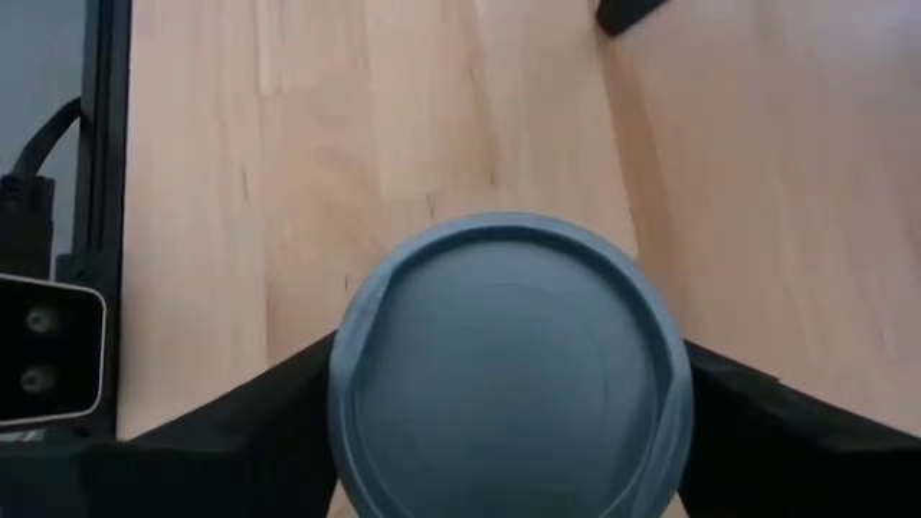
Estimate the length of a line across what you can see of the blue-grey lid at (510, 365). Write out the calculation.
True size ≈ 6.4 cm
Endpoints: (331, 365), (688, 365)
Size in the image = 688 - 331 = 357 px
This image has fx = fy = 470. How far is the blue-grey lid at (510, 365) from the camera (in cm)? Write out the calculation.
Distance from the camera = focal length · true size / size in the image = 470 · 6.4 / 357 = 8.4 cm
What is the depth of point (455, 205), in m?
0.176
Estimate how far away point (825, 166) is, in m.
0.172
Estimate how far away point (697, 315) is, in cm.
16.3
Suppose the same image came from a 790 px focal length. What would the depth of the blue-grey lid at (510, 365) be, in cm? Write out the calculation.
Distance from the camera = focal length · true size / size in the image = 790 · 6.4 / 357 = 14.2 cm
